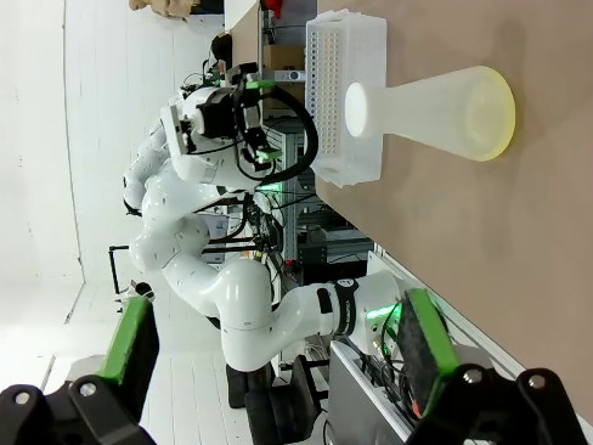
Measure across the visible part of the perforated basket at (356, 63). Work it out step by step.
True span ≈ 28.0 cm
Opposite edges: (344, 185), (346, 10)
Apparent span = √((346 - 344)² + (185 - 10)²) = 175 px
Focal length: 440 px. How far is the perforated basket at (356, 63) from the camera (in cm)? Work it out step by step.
Distance = focal length · true span / apparent span = 440 · 28.0 / 175 = 70.4 cm
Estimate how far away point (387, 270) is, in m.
0.974
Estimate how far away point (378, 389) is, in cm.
96.2
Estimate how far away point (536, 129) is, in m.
0.374
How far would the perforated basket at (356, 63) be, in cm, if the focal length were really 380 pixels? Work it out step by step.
Distance = focal length · true span / apparent span = 380 · 28.0 / 175 = 60.8 cm
